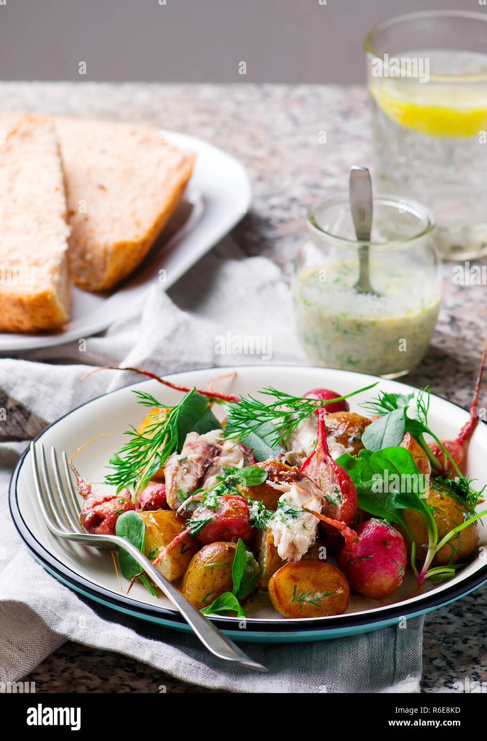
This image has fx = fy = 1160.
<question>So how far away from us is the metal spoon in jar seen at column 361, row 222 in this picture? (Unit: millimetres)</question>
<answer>640 millimetres</answer>
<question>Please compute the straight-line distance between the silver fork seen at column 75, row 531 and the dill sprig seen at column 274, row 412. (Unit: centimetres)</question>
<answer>10.4 centimetres</answer>
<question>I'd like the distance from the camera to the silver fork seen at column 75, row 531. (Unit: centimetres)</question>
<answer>51.3 centimetres</answer>
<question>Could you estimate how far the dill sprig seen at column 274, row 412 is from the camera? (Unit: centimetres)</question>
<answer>53.3 centimetres</answer>
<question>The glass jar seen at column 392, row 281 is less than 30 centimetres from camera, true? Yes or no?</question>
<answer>no</answer>
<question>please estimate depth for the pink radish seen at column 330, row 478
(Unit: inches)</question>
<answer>19.1 inches</answer>
